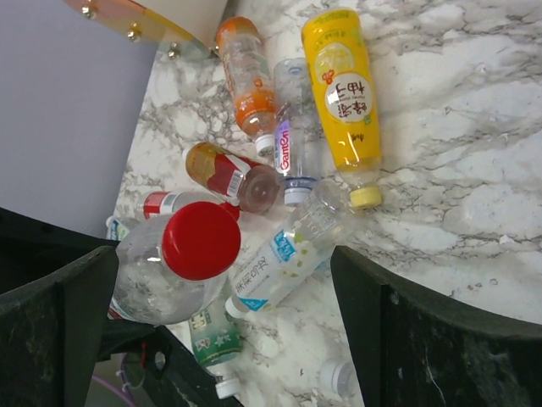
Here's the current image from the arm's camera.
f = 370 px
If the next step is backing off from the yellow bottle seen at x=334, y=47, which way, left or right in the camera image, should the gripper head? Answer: Left.
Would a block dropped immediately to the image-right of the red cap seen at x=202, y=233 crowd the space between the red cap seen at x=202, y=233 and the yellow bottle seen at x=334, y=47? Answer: Yes.
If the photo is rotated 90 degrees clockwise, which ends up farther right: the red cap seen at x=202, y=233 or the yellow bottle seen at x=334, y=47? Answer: The yellow bottle.
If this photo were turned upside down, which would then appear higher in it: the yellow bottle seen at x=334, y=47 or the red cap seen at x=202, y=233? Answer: The red cap.
